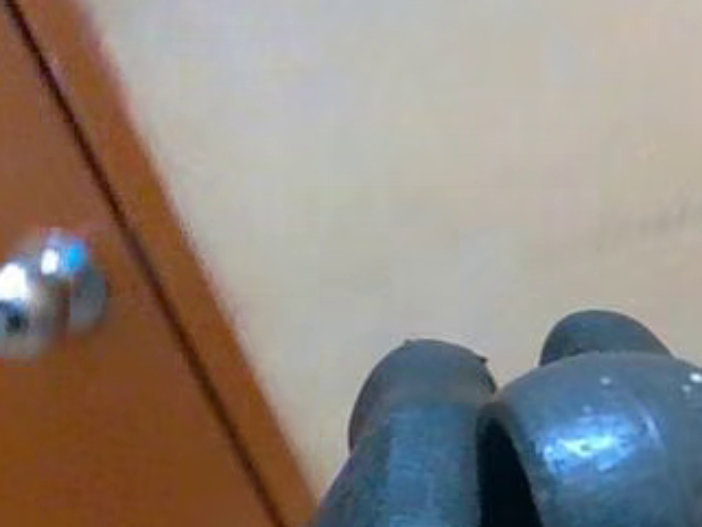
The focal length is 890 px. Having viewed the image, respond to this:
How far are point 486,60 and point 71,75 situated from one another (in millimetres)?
223

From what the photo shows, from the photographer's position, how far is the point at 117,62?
1.615 feet

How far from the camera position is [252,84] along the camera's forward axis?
0.476 m

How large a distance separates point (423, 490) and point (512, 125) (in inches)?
15.67

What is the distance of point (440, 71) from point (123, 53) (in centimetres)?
16.7

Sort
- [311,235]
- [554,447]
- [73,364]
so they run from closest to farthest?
[554,447], [311,235], [73,364]

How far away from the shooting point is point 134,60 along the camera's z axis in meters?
0.488

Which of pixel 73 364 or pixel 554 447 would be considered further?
pixel 73 364

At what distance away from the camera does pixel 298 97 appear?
47.1cm

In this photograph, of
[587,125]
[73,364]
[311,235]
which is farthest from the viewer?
[73,364]

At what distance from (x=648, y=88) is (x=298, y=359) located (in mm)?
245

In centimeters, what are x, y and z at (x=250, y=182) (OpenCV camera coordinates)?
(-5.3, -4.3, 49.4)

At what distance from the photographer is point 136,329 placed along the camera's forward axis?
54.1 centimetres

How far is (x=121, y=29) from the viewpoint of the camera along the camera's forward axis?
484 mm

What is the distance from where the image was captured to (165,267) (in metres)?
0.524

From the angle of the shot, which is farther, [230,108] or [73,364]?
[73,364]

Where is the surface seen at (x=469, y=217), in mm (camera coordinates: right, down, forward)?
(62, -24, 465)

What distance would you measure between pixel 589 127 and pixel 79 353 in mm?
324

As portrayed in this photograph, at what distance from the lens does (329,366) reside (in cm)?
51.9

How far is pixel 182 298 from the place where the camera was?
52.9 cm

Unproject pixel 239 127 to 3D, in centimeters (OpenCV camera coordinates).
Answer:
(-5.7, -7.1, 48.6)

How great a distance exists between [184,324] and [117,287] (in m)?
0.043
